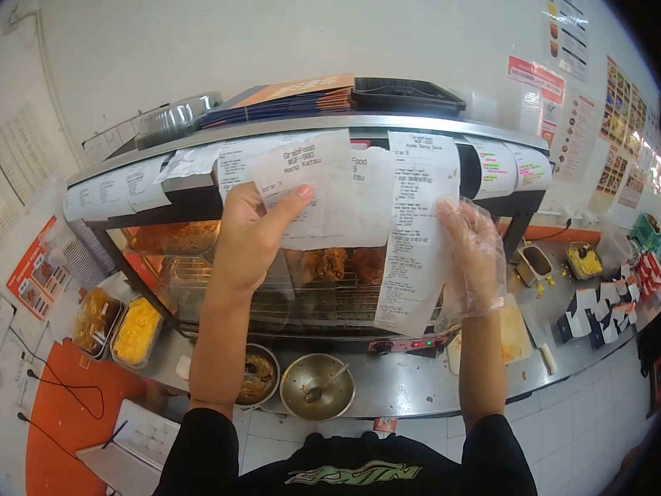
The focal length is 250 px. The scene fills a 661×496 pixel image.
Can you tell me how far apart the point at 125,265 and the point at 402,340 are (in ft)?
2.479

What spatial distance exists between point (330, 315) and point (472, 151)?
54.4 centimetres

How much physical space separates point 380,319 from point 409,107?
298 mm

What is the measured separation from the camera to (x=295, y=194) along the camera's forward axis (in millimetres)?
199

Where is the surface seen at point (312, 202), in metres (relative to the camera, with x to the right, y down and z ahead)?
(-0.015, -0.039, 0.217)

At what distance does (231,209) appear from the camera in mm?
189

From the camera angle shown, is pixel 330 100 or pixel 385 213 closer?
pixel 385 213

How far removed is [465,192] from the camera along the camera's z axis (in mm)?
277

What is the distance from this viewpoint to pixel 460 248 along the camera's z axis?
0.767 feet

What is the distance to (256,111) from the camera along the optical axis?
11.49 inches

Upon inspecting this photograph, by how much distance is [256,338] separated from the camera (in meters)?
0.703

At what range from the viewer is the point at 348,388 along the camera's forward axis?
64.3cm

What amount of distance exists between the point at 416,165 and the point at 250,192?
16.7cm

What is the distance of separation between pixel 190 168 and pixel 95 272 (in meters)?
1.120

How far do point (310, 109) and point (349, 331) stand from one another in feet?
1.794

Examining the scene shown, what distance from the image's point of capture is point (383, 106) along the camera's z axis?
304 mm

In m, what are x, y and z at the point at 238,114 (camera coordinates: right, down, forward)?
(-0.120, -0.182, 0.293)

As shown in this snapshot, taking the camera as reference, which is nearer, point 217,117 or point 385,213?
point 385,213

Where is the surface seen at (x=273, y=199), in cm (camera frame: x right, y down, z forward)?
(-4.7, -4.0, 20.3)

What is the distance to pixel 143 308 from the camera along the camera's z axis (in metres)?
0.756
